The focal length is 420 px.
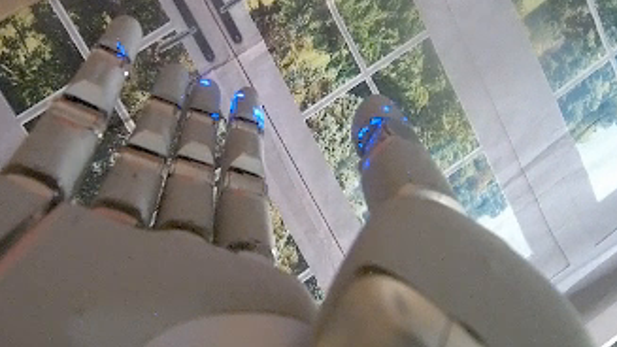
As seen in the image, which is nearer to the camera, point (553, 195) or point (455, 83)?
point (455, 83)

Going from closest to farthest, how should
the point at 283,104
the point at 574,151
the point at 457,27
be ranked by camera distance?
the point at 283,104, the point at 457,27, the point at 574,151

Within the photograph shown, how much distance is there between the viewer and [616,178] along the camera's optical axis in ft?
2.60

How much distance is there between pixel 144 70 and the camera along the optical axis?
538mm

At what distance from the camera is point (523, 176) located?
742 millimetres

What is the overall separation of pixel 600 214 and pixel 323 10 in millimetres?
579

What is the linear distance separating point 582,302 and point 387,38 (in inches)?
21.16

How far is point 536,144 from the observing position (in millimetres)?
740

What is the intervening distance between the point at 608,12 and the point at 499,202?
34.6 centimetres

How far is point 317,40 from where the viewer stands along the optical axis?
0.61 meters

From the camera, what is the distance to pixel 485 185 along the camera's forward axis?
0.72 m

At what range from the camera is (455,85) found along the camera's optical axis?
68.2 centimetres

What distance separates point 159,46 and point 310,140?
24.8 centimetres

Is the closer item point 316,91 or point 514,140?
point 316,91

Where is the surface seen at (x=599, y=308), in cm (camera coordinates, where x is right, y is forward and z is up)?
(47.9, 79.7, -20.3)

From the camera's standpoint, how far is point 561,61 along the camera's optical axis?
28.79 inches

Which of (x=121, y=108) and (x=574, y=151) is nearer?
(x=121, y=108)

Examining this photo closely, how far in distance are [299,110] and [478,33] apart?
309 millimetres

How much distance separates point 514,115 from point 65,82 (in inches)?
26.68

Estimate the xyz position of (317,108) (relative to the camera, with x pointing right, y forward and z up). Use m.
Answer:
(0.011, 0.623, 0.090)

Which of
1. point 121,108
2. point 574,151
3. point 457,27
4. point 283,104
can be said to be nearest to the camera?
point 121,108

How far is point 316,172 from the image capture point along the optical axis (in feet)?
2.09

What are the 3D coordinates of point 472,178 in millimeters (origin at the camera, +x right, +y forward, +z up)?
(257, 715, -3)
